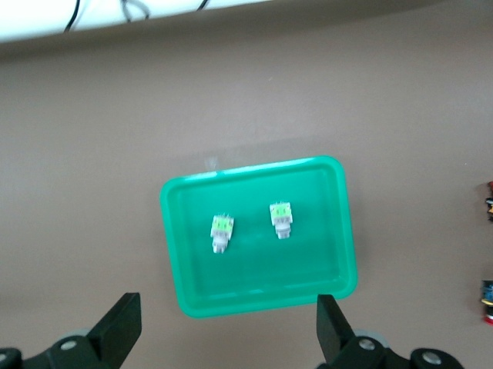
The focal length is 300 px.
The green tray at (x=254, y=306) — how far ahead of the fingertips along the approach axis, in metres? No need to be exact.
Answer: 0.37m
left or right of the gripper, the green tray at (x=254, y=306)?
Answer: Right
